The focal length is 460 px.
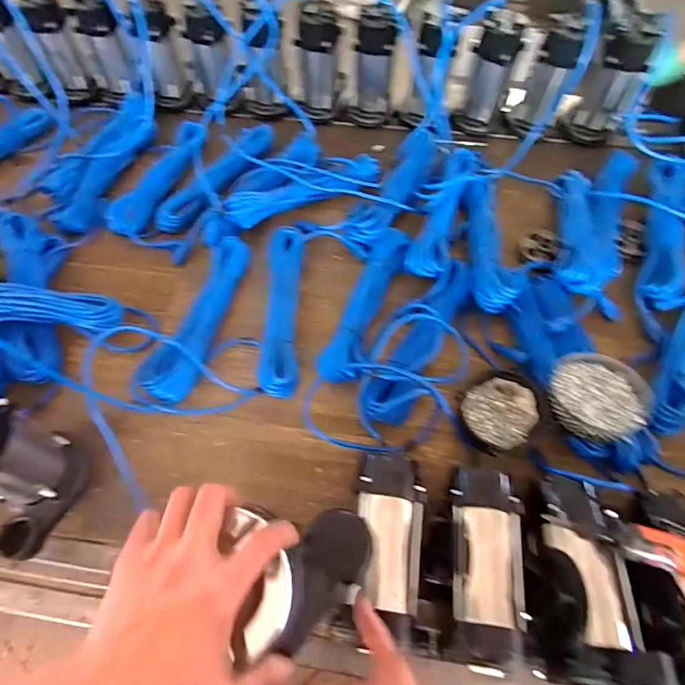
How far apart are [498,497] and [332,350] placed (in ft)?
1.116

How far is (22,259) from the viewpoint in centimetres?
83.5

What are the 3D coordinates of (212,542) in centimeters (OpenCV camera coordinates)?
(-8.4, 12.7, 29.2)

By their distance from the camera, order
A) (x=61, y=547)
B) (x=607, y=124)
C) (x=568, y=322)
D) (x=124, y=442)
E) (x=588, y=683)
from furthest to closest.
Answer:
(x=607, y=124), (x=568, y=322), (x=124, y=442), (x=61, y=547), (x=588, y=683)

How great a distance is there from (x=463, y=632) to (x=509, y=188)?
86.3cm

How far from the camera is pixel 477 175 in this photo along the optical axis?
1.014 metres

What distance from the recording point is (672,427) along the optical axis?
2.392 ft

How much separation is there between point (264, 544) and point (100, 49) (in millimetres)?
1280

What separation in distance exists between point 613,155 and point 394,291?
2.014 ft

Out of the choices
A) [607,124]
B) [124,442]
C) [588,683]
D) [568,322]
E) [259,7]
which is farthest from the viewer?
[607,124]

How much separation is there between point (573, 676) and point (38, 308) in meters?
0.929

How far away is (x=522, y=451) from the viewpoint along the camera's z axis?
731mm

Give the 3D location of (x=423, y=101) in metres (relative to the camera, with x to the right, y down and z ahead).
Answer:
(0.186, -0.555, 1.060)

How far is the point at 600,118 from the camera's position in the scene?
3.560ft

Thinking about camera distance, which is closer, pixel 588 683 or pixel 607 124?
pixel 588 683

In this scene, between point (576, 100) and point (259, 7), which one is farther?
point (576, 100)

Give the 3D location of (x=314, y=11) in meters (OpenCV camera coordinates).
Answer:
(-0.059, -0.687, 0.945)

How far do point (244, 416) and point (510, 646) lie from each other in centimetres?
48.1

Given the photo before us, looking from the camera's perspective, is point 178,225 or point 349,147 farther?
point 349,147

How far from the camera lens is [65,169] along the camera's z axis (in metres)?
0.994

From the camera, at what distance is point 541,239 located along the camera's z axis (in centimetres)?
93.1

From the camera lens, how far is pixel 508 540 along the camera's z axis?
598 mm

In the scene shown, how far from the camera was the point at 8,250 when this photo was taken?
32.50 inches
